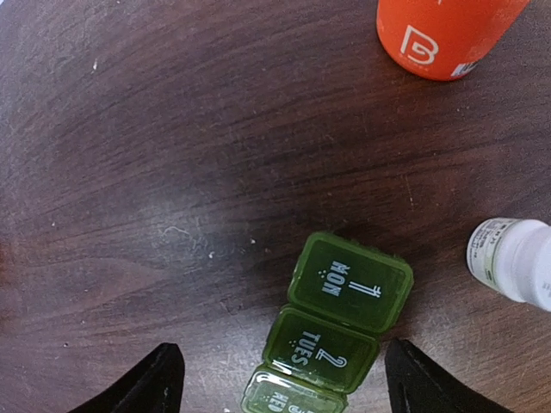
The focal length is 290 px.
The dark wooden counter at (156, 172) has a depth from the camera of 6 inches.
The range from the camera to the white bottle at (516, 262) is 3 inches.
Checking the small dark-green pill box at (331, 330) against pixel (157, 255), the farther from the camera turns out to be pixel (157, 255).
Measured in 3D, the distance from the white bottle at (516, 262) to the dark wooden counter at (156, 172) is 6 inches.
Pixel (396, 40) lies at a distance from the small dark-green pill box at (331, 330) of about 4 inches.
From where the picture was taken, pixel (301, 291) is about 4 inches away.
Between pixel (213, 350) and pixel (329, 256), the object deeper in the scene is pixel (213, 350).
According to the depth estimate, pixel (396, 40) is 4 inches from the camera.
